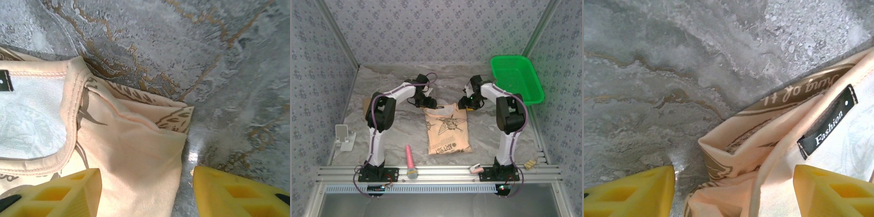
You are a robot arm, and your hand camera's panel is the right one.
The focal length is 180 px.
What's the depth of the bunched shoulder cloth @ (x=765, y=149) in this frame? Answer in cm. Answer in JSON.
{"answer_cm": 9.2}
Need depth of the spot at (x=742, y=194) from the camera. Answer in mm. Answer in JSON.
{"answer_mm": 86}
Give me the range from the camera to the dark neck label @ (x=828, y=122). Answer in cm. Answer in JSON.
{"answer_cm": 10.0}
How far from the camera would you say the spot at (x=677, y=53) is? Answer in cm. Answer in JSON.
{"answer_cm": 7.7}
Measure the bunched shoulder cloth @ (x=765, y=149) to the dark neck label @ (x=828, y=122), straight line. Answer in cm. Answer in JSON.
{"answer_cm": 4.1}
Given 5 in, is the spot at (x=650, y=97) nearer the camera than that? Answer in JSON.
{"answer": true}
